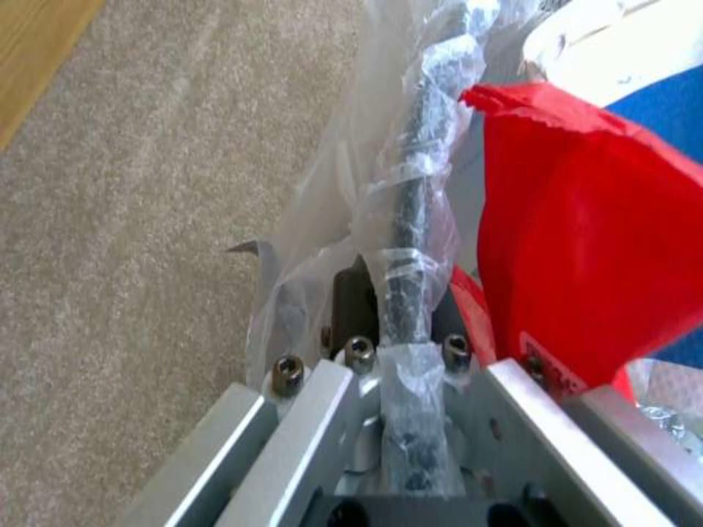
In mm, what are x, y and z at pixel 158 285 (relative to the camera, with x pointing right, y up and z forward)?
(-183, -14, 339)

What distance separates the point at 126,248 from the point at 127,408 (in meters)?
0.113

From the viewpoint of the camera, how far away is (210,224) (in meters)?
0.366

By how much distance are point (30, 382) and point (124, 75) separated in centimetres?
25.0

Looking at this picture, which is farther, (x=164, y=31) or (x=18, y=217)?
(x=164, y=31)

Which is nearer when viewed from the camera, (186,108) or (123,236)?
(123,236)

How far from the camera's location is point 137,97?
15.22 inches

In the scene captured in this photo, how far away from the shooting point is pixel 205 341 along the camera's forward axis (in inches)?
13.19

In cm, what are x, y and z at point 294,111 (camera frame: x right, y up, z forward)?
(-6.7, 13.7, 42.2)

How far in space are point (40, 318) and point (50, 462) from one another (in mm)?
93

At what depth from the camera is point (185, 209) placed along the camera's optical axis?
365mm

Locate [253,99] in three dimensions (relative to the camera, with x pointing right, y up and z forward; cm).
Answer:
(-11.4, 14.5, 41.6)

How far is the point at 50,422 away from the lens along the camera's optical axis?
0.293 metres

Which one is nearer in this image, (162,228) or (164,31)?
(162,228)

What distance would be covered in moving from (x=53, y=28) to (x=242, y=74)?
7.23 inches

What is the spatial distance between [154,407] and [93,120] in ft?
0.772

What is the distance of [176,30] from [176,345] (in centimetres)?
28.3

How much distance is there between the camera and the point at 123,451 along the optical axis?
29.8 centimetres

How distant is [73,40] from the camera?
15.10 inches

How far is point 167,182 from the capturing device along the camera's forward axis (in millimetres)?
368

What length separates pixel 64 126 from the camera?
14.24 inches
